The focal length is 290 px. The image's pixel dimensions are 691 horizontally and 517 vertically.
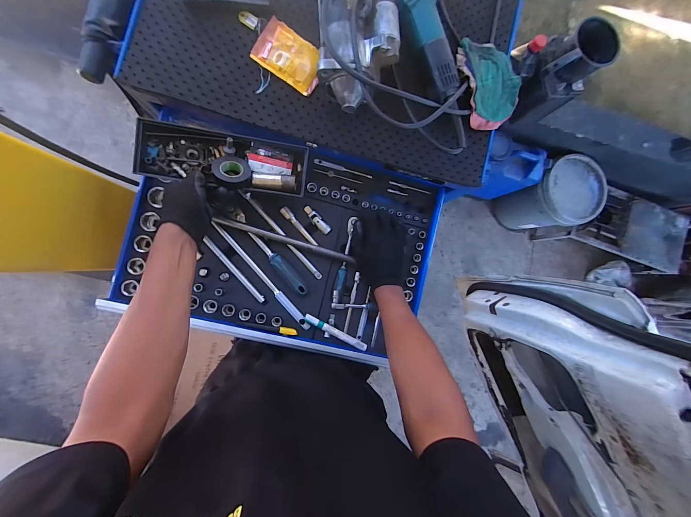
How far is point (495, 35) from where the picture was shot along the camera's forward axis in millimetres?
583

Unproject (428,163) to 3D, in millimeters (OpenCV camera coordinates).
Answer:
(160, -182, 557)

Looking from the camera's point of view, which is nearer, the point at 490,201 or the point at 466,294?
the point at 466,294

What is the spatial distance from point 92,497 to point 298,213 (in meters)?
0.48

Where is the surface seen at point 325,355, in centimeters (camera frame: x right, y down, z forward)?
(-4.1, 19.4, 58.4)

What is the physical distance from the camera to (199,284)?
56.1 cm

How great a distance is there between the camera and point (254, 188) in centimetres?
52.9

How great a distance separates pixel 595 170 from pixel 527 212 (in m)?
0.30

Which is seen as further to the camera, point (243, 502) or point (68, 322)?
point (68, 322)

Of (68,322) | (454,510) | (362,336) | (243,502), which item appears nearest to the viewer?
(243,502)

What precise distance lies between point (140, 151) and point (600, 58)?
3.960 ft

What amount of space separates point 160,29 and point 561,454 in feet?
3.49

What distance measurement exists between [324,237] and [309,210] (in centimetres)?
6.3

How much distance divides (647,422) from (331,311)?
474mm

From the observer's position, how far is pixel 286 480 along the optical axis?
0.24 metres

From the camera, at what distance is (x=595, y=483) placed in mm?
511

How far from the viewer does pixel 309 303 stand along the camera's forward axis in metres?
0.60

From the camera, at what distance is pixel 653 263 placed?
1.50 m

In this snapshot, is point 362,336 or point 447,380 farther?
point 362,336

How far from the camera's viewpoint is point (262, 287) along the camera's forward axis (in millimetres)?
584

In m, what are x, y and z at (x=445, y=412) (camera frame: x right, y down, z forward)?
(0.123, 0.189, 0.357)

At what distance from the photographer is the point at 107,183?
1.833ft

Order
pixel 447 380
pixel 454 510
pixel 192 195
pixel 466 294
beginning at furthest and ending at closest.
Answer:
1. pixel 466 294
2. pixel 192 195
3. pixel 447 380
4. pixel 454 510
